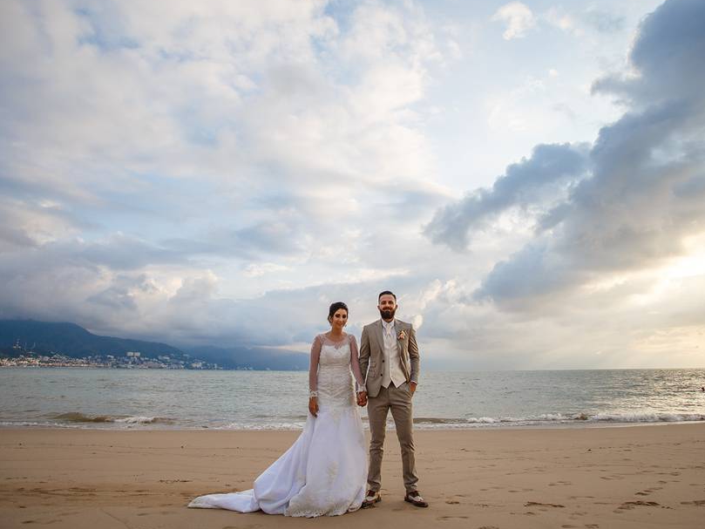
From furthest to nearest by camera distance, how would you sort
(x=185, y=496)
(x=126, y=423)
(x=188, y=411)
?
(x=188, y=411) → (x=126, y=423) → (x=185, y=496)

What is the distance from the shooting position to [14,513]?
5230mm

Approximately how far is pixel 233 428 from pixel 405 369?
48.1ft

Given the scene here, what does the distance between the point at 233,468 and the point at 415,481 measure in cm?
490

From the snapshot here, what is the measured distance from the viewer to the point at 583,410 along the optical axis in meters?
28.5

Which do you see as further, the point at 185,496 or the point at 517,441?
the point at 517,441

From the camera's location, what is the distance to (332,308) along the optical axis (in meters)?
6.05

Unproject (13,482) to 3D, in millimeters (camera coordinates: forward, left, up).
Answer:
(7346, 5605, -3638)

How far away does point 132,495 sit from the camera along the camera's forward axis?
6492 mm

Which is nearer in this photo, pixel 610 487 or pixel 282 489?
pixel 282 489

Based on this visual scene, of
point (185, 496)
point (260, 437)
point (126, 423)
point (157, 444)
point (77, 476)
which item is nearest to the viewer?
point (185, 496)

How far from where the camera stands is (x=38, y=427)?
17.2m

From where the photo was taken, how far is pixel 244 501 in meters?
5.58

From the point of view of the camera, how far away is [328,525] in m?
4.90

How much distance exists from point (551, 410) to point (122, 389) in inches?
1651

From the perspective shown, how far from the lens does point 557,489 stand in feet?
22.6

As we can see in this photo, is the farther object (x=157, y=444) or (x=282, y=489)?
(x=157, y=444)

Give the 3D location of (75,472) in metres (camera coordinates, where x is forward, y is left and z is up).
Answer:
(8.43, 5.27, -4.00)

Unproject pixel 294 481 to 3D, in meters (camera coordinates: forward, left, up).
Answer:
(5.55, 0.73, -2.77)

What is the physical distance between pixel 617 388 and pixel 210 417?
5127cm

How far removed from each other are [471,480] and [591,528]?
3157mm

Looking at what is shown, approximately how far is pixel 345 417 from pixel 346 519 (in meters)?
1.15

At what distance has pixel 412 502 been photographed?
5.82 metres
